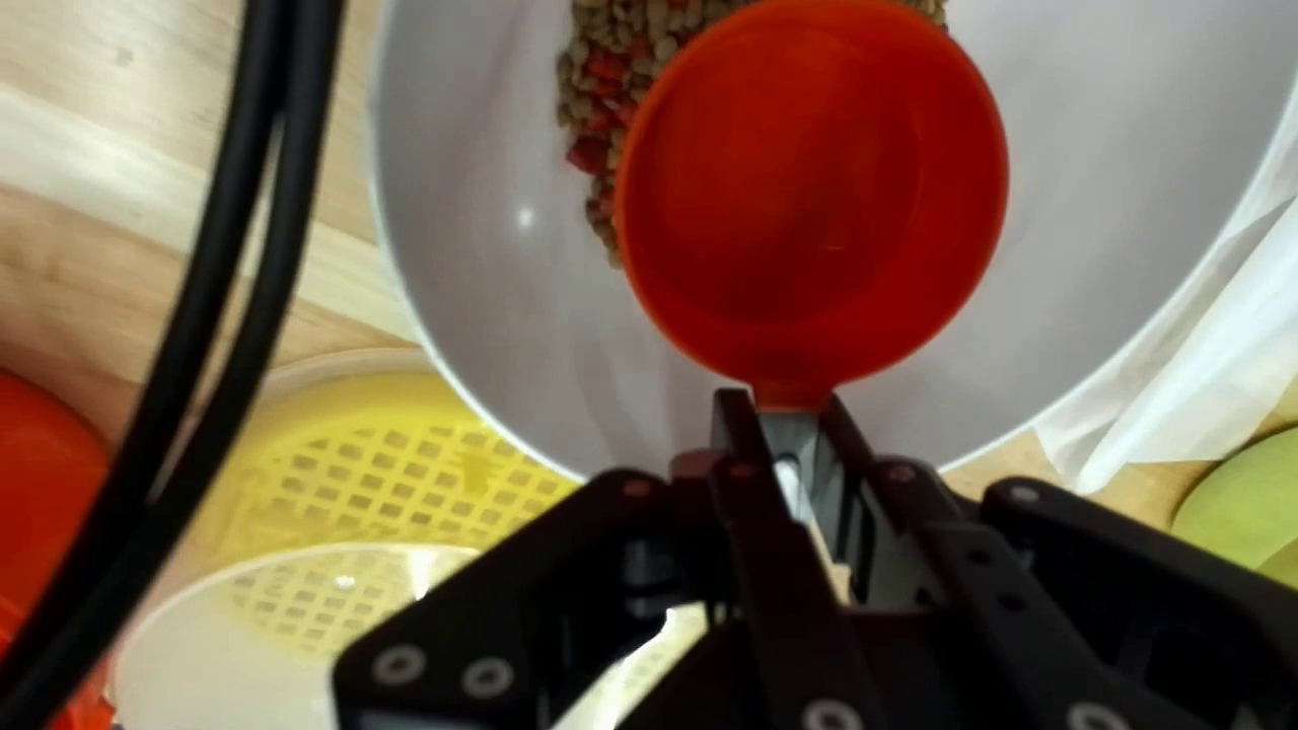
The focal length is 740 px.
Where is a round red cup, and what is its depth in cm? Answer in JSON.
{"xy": [811, 193], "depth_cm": 18.0}
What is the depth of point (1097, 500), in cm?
33.8
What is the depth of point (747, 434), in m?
0.14
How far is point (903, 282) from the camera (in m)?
0.18
